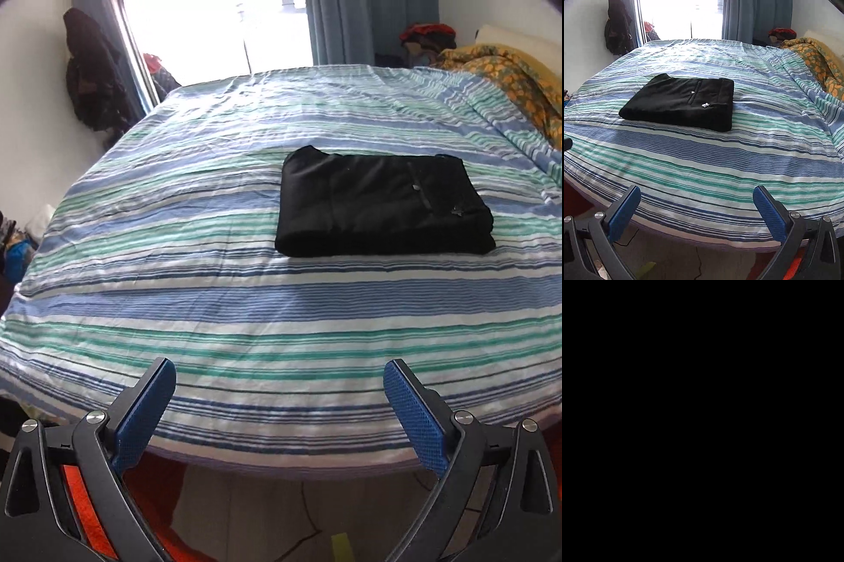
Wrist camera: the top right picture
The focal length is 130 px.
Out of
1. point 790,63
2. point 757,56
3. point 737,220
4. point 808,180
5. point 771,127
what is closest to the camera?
point 737,220

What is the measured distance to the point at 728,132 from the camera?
0.328 metres

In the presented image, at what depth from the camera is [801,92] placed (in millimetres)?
516

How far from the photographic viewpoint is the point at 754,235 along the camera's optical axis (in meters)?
0.178

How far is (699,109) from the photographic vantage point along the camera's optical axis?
0.326 metres

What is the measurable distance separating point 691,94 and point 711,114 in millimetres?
106

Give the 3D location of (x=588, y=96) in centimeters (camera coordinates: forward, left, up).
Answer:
(49.1, 62.3, 25.2)

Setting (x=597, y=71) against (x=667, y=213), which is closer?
(x=667, y=213)

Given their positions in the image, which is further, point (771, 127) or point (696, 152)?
point (771, 127)

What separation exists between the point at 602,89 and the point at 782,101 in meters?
0.867

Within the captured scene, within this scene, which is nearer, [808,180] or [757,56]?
[808,180]

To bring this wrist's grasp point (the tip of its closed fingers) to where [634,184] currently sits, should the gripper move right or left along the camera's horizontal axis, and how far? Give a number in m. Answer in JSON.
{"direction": "left", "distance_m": 0.135}

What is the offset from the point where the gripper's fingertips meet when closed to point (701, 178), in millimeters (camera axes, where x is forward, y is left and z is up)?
(124, -2, -29)

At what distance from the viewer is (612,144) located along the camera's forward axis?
0.298 meters

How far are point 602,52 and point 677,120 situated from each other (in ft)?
8.455

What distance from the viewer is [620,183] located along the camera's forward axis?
0.767 feet

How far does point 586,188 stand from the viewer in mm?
217

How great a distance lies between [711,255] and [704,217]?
46.4cm

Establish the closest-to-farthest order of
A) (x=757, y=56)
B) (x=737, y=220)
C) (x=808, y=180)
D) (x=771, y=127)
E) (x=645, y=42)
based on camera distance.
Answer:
1. (x=737, y=220)
2. (x=808, y=180)
3. (x=771, y=127)
4. (x=757, y=56)
5. (x=645, y=42)

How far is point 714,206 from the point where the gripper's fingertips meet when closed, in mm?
117

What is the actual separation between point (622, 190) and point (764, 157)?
12.63 inches

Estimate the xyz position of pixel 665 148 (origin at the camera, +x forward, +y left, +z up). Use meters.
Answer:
(0.293, 0.088, -0.018)

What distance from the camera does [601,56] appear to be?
4.855 ft

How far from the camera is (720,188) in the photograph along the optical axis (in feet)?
0.774

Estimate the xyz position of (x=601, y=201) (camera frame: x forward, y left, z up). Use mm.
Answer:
(208, 228, -136)

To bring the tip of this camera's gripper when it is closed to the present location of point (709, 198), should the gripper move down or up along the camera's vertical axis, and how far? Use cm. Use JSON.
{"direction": "down", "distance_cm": 6.2}

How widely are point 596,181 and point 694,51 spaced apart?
41.04 inches
